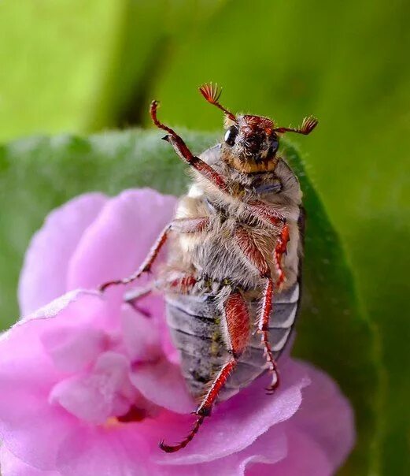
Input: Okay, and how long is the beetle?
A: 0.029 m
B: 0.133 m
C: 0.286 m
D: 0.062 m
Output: A
